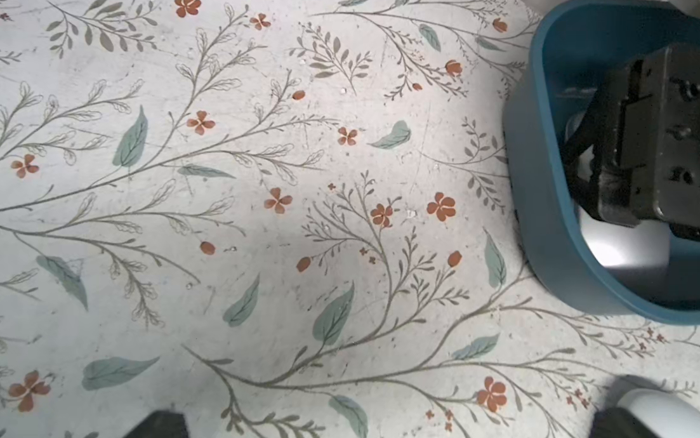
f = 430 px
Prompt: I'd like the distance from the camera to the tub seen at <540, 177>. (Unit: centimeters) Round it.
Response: 20cm

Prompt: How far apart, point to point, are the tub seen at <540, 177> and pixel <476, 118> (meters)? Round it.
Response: 0.08m

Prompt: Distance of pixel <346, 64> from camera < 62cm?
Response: yes

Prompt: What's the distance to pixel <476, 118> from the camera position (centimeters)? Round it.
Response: 26cm

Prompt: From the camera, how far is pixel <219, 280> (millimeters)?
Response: 223mm

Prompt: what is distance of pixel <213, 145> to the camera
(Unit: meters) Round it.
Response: 0.24m

